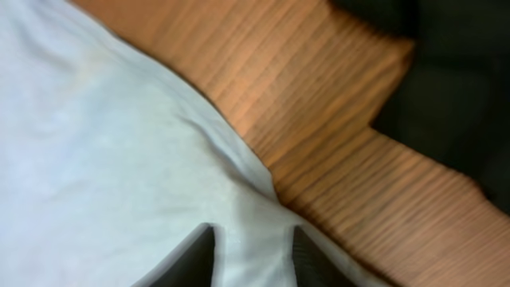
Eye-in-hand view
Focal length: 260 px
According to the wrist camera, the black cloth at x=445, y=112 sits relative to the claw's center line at 0.025 metres up.
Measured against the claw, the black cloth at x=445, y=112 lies right.
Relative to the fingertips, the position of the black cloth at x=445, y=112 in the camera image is higher.
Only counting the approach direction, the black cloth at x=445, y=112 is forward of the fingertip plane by 0.073 metres.
